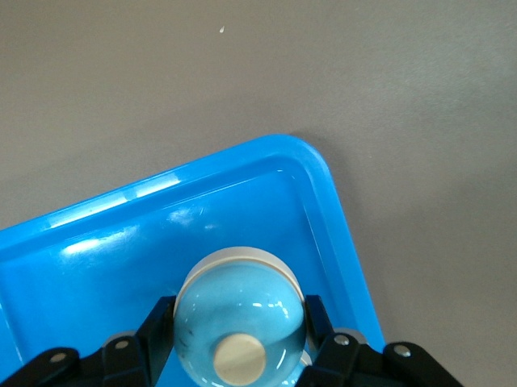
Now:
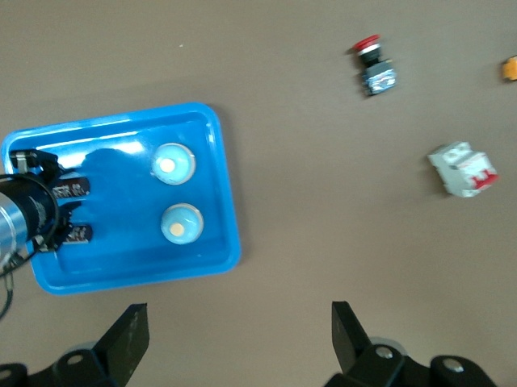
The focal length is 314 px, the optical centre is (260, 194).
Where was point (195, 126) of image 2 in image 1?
[274, 185]
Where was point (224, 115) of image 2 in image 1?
[328, 153]
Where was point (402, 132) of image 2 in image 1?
out of view
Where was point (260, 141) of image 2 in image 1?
[414, 193]
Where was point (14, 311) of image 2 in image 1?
out of view
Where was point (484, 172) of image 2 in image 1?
out of view
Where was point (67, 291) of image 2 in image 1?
out of view
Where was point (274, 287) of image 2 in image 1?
out of view
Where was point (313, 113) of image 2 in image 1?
out of view
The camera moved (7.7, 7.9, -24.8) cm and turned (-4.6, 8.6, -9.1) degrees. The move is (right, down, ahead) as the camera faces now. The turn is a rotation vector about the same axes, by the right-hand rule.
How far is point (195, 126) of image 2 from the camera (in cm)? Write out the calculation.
Same point in image 1: (274, 185)
Lens distortion: small
Corrected for the turn = (274, 185) rotated by (4.6, -8.6, 9.1) degrees = (230, 158)
Disparity in x = 230 - 195 = 35 px
Pixels from centre = 230 - 260 = -30 px
Depth = (focal length * move right - pixels from centre * move ahead) / disparity = (314 * 7.7 - (-30) * (-24.8)) / 35 = (2417.8 - 744) / 35 = 1673.8 / 35 = 47.8 cm
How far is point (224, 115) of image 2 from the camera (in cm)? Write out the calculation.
Same point in image 1: (328, 153)
Lens distortion: small
Corrected for the turn = (328, 153) rotated by (4.6, -8.6, 9.1) degrees = (288, 136)
Disparity in x = 288 - 224 = 64 px
Pixels from centre = 288 - 260 = 28 px
Depth = (focal length * move right - pixels from centre * move ahead) / disparity = (314 * 7.7 - 28 * (-24.8)) / 64 = (2417.8 - (-694.4)) / 64 = 3112.2 / 64 = 48.6 cm
